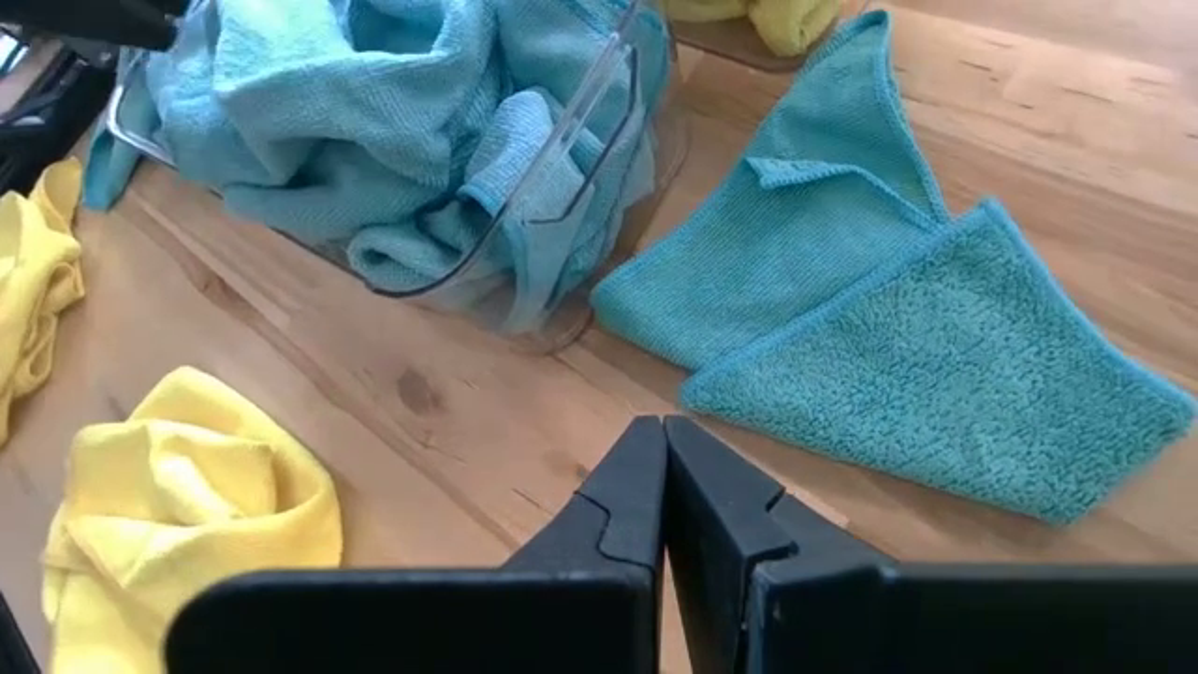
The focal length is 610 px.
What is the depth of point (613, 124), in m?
0.255
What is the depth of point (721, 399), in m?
0.247
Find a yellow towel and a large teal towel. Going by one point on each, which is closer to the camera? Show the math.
Yellow towel: at (201, 498), depth ≈ 29.4 cm
Large teal towel: at (875, 326), depth ≈ 23.8 cm
Depths: 23.8 < 29.4
Closer to the camera: large teal towel
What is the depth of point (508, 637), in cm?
3.4
